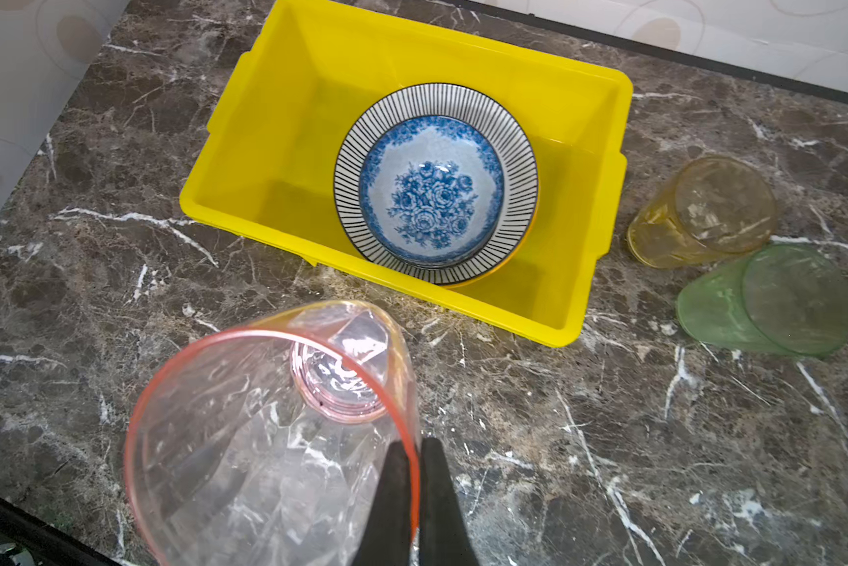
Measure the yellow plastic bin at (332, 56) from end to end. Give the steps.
Actual size ≈ 37.6 cm
Opposite edges: (228, 84), (614, 219)
Apparent size = sqrt((614 - 228)^2 + (219 - 84)^2) = 409 px
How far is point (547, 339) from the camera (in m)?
0.257
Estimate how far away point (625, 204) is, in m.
0.378
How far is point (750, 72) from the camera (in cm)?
41.2
